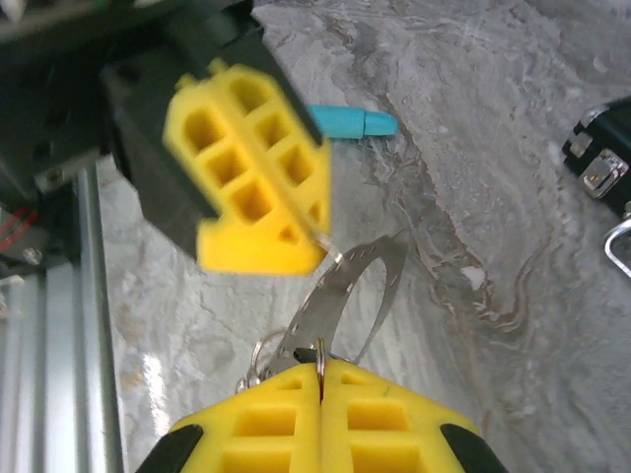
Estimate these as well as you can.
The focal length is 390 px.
The turquoise stick at column 350, row 122: less than 60 centimeters from camera?
Yes
how far away is the spot at pixel column 123, row 110 from the spot at pixel column 510, row 363
Give it in centimeters. Round it. Digits only.
29
How far away does the spot at pixel column 319, row 232 sit from the point where this was shot in centimeters? Round it. Digits only.
12
depth check: the spot at pixel column 322, row 438 beyond the spot at pixel column 570, row 341?
No
Is the spot at pixel column 510, row 363 more remote from the camera than the spot at pixel column 406, row 129?
No
